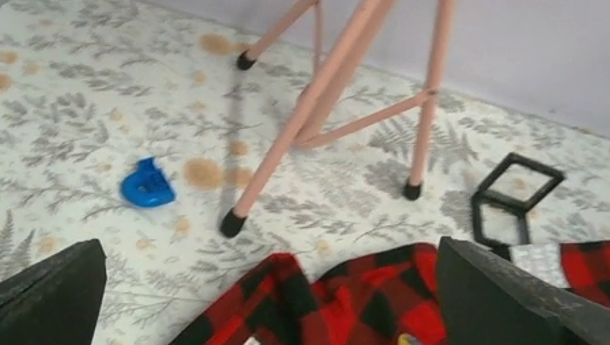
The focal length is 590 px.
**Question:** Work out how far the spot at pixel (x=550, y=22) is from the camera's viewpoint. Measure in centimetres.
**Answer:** 75 cm

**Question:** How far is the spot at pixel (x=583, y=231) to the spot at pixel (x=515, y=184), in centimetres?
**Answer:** 10 cm

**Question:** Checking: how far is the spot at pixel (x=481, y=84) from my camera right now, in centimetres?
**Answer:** 83 cm

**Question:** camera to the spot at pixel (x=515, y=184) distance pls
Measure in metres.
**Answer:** 0.74 m

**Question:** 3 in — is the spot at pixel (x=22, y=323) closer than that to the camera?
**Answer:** no

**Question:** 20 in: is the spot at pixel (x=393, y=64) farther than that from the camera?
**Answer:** yes

